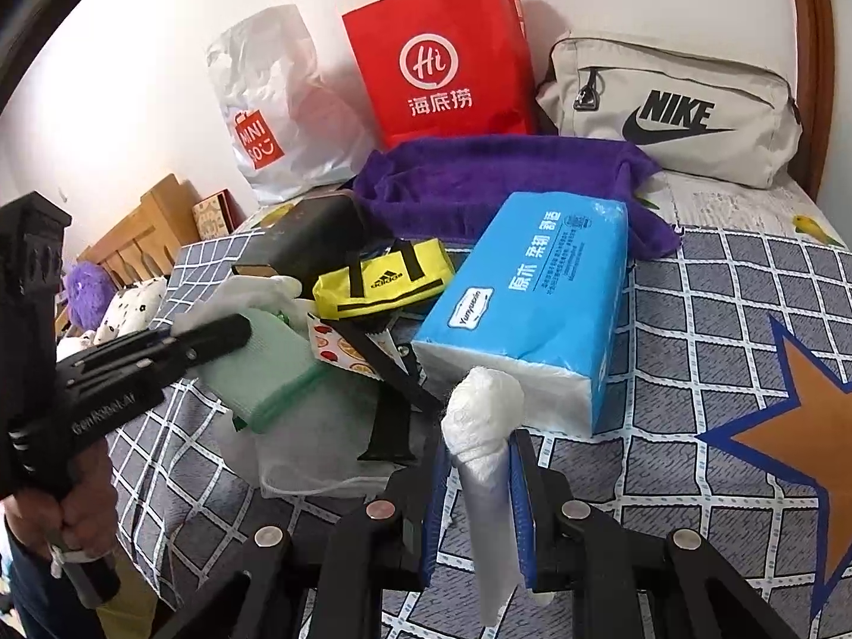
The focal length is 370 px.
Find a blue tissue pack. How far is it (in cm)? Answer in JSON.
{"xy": [530, 304], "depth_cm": 16.9}
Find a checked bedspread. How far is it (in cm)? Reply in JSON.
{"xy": [768, 322], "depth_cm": 19.9}
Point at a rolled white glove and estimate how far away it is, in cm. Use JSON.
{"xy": [485, 418], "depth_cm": 10.9}
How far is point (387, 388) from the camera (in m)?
0.218
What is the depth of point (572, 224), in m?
0.208
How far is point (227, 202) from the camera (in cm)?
74.9
